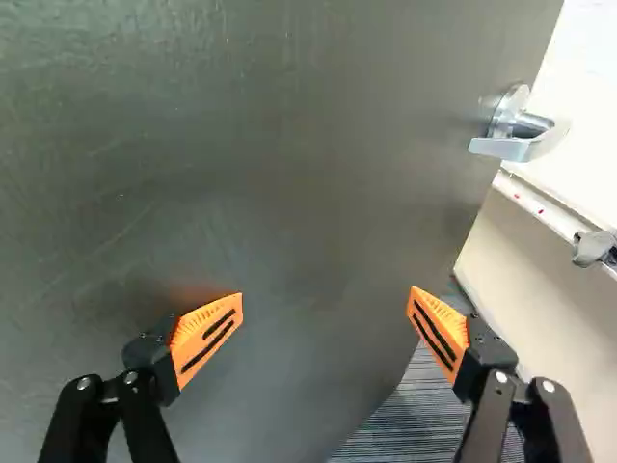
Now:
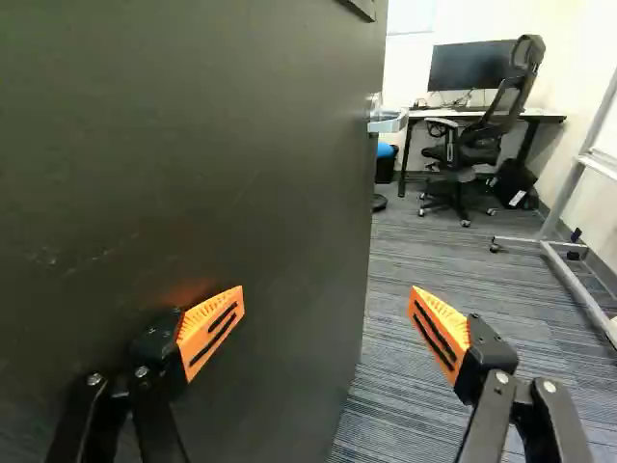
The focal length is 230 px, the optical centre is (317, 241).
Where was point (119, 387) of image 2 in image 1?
on the gripper
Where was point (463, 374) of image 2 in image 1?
on the gripper
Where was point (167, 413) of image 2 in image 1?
on the gripper
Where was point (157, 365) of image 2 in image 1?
on the gripper
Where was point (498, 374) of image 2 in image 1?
on the gripper
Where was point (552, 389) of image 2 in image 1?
on the gripper
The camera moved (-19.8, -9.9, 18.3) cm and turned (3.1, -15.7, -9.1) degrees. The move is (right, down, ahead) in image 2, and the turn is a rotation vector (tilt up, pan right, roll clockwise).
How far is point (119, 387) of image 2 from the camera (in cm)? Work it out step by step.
Match in image 1: it moves with the camera, so can't triangulate
Depth ≈ 10.2 cm
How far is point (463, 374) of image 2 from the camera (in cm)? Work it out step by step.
Match in image 1: it moves with the camera, so can't triangulate
Depth ≈ 11.4 cm
